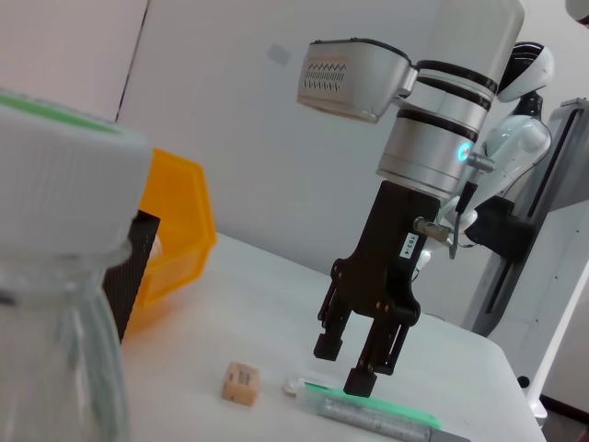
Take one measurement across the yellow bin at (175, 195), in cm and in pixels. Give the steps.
Real size: about 11.9 cm
Edges: (174, 289), (180, 157)
Apparent size = sqrt((180 - 174)^2 + (289 - 157)^2) = 132 px
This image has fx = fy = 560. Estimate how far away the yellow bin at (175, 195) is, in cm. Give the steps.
Distance from the camera = focal length * real size / apparent size = 560 * 11.9 / 132 = 50.5 cm
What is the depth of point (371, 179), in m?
0.78
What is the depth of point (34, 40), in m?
0.59
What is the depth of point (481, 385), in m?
0.56
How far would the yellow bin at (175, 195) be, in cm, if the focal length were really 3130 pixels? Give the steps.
Distance from the camera = focal length * real size / apparent size = 3130 * 11.9 / 132 = 282.2 cm
